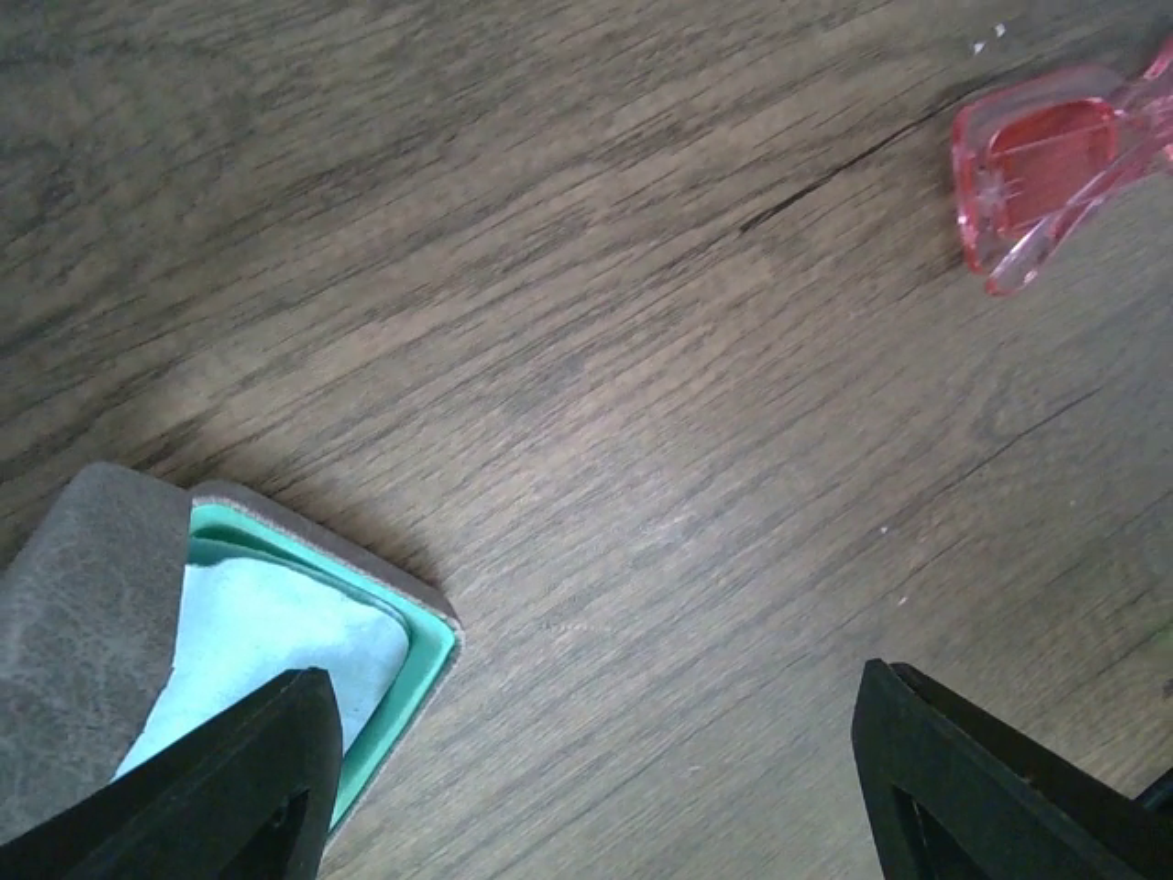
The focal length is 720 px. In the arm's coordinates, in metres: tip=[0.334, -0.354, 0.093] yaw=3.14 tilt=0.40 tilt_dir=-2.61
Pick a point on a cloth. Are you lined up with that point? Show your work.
Cloth: pixel (259, 618)
Where the gripper would land: (478, 516)
Offset right in the picture ~ -0.049 m
Offset up in the picture ~ -0.012 m
Picture right, in the arm's axes = (cos(yaw), sin(yaw)) = (cos(3.14), sin(3.14)) = (-1.000, 0.002)
Picture up, in the arm's axes = (-sin(yaw), cos(yaw)) = (-0.002, -1.000)
Move = offset right * picture right + offset up * picture up = -0.049 * (-1.000, 0.002) + (-0.012) * (-0.002, -1.000) = (0.049, 0.012) m
Goal = tip + move = (0.334, -0.354) + (0.049, 0.012) = (0.383, -0.342) m
Length of the move = sqrt(0.049**2 + 0.012**2) = 0.050 m
Lined up (within 0.02 m)? 0.050 >= 0.02, so no
